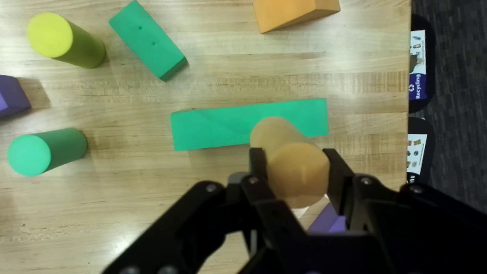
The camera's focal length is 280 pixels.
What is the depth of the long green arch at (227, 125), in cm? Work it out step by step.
Actual size ~ 15.1 cm
Edges: (171, 131), (327, 116)
Apparent size = sqrt((327 - 171)**2 + (131 - 116)**2) = 157 px
Distance = focal length * actual size / apparent size = 280 * 15.1 / 157 = 26.9 cm
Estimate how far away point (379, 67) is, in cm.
35.4
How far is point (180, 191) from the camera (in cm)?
34.5
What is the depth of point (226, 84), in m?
0.337
